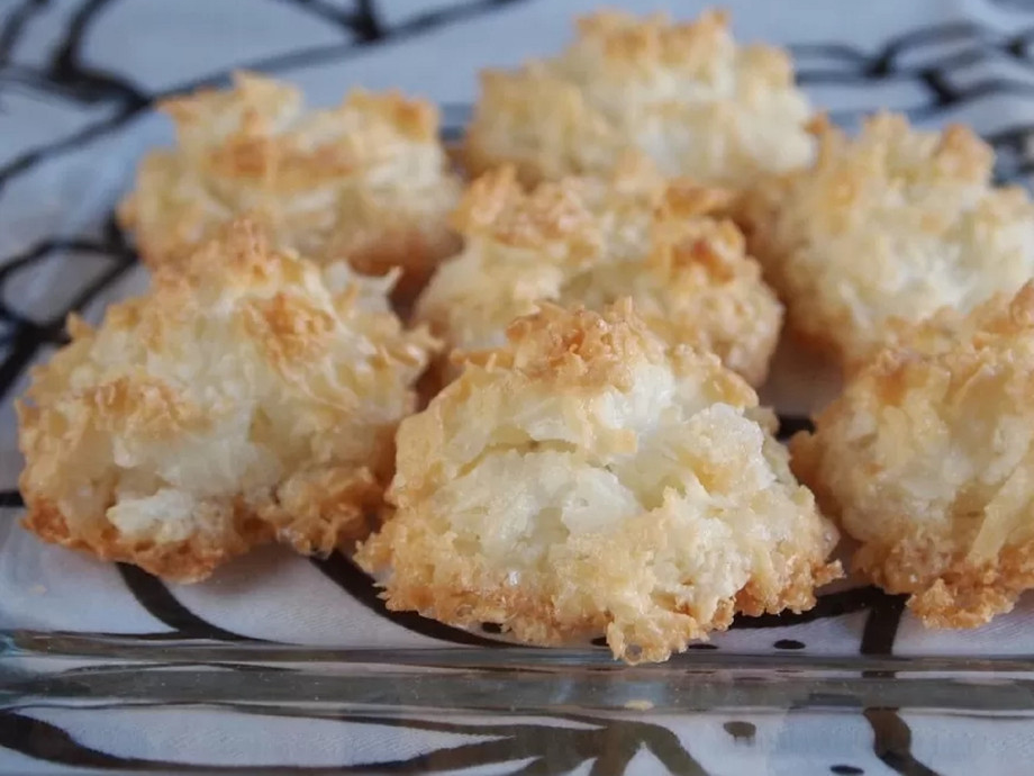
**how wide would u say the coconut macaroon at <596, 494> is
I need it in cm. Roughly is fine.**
4

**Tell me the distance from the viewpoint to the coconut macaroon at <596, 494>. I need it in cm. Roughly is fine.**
21

